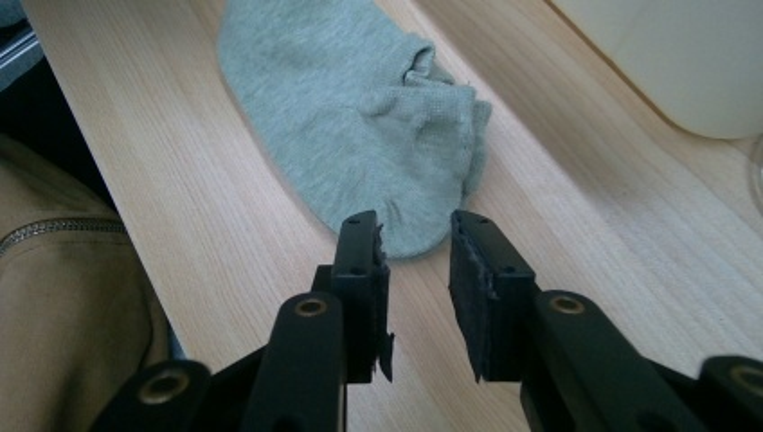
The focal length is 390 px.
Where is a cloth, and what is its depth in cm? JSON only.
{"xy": [83, 323], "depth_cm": 17.5}
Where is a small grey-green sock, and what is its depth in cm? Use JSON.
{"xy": [369, 125], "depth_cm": 16.4}
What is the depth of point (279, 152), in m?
0.172
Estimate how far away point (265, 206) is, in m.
0.176
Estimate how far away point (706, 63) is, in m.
0.121
